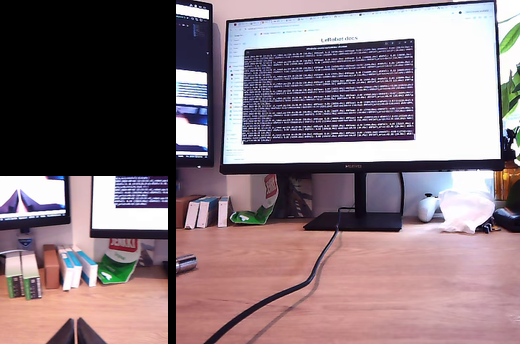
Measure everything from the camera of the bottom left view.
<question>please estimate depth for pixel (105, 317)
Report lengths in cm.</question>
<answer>39.7 cm</answer>
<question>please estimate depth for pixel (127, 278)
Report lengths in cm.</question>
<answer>52.5 cm</answer>
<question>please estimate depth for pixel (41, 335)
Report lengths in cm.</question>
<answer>34.7 cm</answer>
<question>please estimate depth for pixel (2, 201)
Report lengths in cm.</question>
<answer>45.2 cm</answer>
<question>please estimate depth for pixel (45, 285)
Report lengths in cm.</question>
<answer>48.4 cm</answer>
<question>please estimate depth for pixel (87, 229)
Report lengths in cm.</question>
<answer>59.8 cm</answer>
